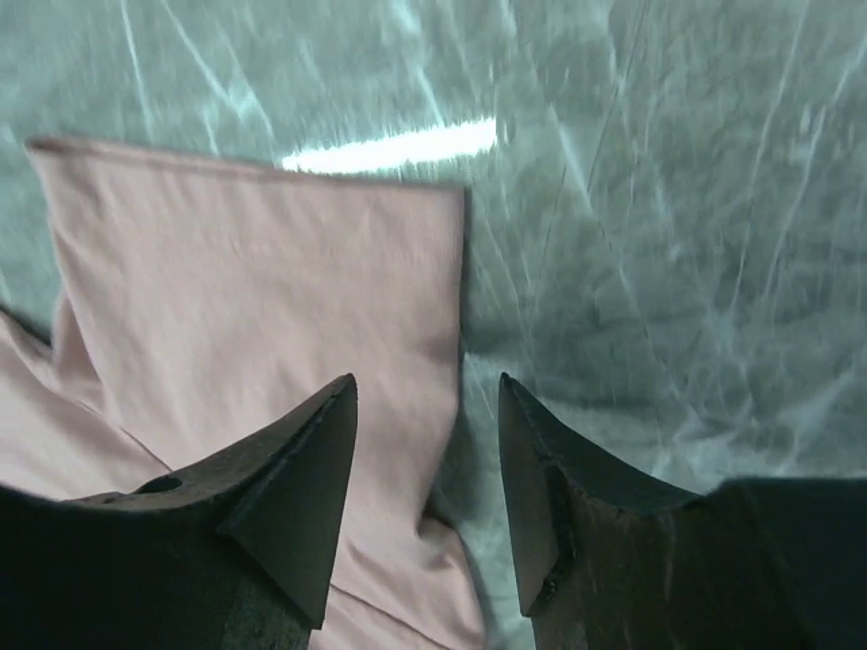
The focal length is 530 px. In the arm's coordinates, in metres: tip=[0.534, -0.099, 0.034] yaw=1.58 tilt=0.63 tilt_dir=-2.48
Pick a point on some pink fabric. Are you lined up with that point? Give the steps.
Pink fabric: pixel (226, 285)
Spot straight below the gripper: (446, 366)
Gap right in the image ≈ -0.083 m
Gap up in the image ≈ 0.016 m
Image right, in the arm's axes = (cos(yaw), sin(yaw)) = (cos(1.58), sin(1.58)) = (-0.009, 1.000)
Image up, in the arm's axes = (-sin(yaw), cos(yaw)) = (-1.000, -0.009)
Move = gap right · image right + gap up · image up = -0.083 · (-0.009, 1.000) + 0.016 · (-1.000, -0.009) = (-0.015, -0.083) m
New position = tip + move = (0.534, -0.099) + (-0.015, -0.083) = (0.519, -0.182) m
Length of the move = √((-0.015)² + (-0.083)²) = 0.084 m
Lined up (within 0.02 m)? 0.084 ≥ 0.02, so no
